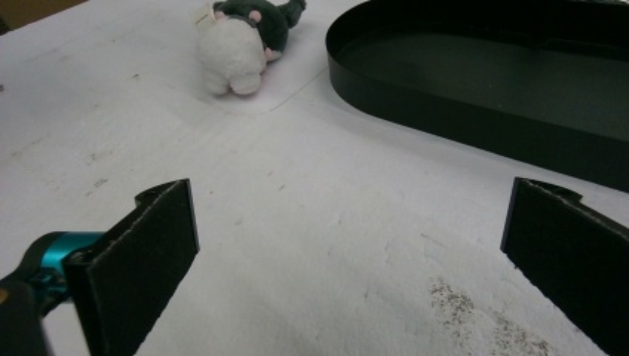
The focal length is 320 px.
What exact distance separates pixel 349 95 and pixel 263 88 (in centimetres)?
7.9

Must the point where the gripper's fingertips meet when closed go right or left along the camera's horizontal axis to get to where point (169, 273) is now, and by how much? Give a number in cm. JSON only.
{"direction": "left", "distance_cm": 4.2}

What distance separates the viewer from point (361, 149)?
0.683 ft

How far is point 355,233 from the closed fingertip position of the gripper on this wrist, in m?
0.060

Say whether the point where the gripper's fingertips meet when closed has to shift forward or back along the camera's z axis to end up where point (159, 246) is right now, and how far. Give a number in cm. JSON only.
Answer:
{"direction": "back", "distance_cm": 4.1}

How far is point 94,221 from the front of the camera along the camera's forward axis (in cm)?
19.4

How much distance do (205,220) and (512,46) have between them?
0.275 meters

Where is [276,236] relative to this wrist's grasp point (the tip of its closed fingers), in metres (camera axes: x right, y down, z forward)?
(-0.029, 0.025, 0.059)

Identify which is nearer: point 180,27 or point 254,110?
point 254,110

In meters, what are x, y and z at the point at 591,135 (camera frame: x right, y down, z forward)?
(0.134, -0.020, 0.155)

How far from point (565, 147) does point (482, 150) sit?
40mm

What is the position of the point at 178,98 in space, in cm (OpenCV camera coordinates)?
(-11.6, -6.8, 27.7)

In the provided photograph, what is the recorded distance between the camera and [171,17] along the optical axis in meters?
0.414

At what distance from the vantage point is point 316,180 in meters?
0.195

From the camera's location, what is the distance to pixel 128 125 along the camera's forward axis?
10.19 inches

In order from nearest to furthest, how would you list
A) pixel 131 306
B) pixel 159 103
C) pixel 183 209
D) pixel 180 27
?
pixel 131 306
pixel 183 209
pixel 159 103
pixel 180 27

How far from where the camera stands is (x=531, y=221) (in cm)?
7.8

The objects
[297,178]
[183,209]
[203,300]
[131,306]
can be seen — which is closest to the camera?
[131,306]

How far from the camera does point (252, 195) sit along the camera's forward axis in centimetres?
19.3

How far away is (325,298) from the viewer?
0.146 meters

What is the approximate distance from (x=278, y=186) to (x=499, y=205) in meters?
0.122

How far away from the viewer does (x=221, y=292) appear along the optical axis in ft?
0.505

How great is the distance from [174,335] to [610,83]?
30.8cm

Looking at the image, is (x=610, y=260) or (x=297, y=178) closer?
(x=610, y=260)

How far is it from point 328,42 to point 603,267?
9.27 inches

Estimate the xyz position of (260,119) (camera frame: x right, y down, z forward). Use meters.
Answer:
(-0.040, -0.044, 0.242)
